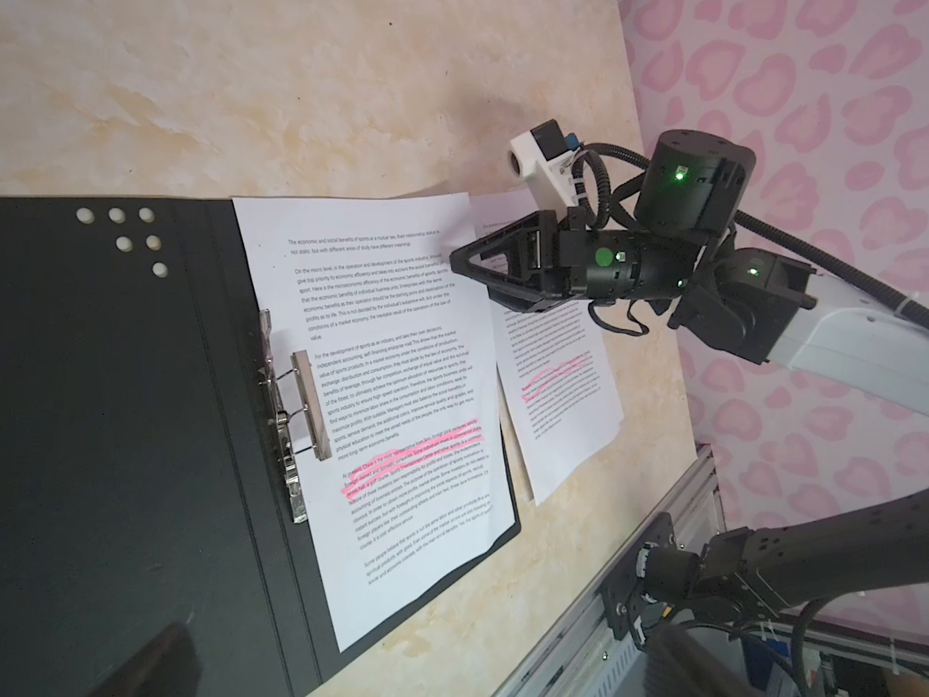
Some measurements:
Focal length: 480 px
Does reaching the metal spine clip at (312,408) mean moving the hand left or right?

Left.

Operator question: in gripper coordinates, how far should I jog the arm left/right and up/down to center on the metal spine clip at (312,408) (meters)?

Left 0.066 meters; down 0.065 meters.

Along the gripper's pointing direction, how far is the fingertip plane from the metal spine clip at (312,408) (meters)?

About 0.206 meters.

